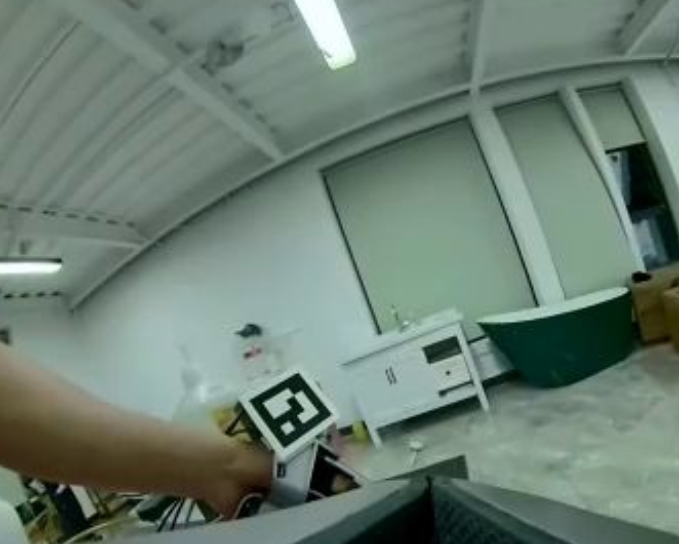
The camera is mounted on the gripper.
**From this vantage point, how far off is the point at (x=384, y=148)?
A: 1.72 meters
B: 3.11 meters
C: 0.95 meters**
B: 3.11 meters

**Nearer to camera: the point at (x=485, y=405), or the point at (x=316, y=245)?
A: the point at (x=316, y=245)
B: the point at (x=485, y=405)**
B: the point at (x=485, y=405)

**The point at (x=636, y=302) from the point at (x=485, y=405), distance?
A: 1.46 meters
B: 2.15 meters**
A: 1.46 meters

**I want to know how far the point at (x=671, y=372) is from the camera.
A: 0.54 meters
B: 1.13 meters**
B: 1.13 meters

